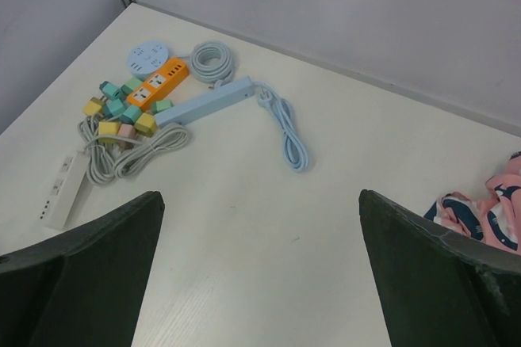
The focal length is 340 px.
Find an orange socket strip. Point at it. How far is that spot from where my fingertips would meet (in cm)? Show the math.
Where the fingertips would meet: at (258, 196), depth ≈ 15.0 cm
Orange socket strip: at (155, 89), depth ≈ 78.8 cm
Ahead = object depth − fingertip depth = 78.8 − 15.0 = 63.8 cm
Right of the fingertips ≈ -24.4 cm
Down from the fingertips ≈ -17.6 cm
Total distance = √(ahead² + right² + down²) = √(63.8² + (-24.4)² + (-17.6)²) = 70.5 cm
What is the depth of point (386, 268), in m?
0.117
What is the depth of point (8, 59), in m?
0.799
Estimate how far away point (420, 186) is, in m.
0.651
